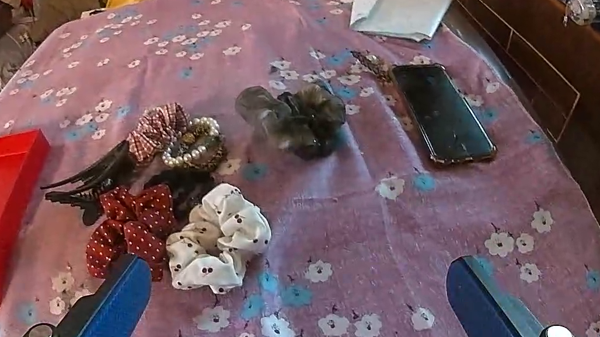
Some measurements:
**Which way would you flick the black phone, right or left from the camera's view, to widen its gap to the grey scrunchie at (294, 116)?**
Right.

**To touch the grey scrunchie at (294, 116) and then the black phone, should the gripper travel to the left or right?**
Right.

